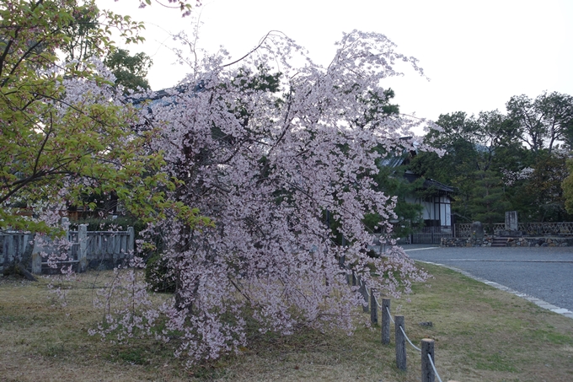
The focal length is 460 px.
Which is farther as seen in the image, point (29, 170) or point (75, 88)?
point (75, 88)

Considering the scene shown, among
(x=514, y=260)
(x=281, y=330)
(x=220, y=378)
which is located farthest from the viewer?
(x=514, y=260)

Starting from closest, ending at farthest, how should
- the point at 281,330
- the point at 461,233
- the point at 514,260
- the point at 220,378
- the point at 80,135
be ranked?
1. the point at 80,135
2. the point at 220,378
3. the point at 281,330
4. the point at 514,260
5. the point at 461,233

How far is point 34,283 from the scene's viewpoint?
10.2 m

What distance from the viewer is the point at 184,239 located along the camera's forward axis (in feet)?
19.3

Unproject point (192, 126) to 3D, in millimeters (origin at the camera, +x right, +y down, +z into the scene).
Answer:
(-1200, -818, 5832)

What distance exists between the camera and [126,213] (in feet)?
19.7

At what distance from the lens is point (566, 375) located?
523cm

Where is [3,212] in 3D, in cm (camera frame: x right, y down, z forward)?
(-250, 19, 403)

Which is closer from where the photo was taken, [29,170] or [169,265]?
[29,170]

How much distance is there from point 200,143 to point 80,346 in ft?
9.68

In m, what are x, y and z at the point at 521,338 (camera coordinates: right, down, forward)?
(3.51, 2.21, 6.84)

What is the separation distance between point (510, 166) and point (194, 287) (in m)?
32.2

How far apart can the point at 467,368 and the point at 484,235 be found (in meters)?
26.7

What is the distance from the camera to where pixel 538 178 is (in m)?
29.2

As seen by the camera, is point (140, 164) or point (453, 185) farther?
point (453, 185)

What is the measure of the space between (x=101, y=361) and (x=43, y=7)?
3.76m

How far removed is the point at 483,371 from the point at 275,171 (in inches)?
137

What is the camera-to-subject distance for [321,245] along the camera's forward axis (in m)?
6.02

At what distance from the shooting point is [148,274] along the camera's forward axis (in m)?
8.28

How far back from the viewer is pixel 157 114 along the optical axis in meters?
6.28

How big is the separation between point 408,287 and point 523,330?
229 cm

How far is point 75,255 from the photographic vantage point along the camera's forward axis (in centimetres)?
1241
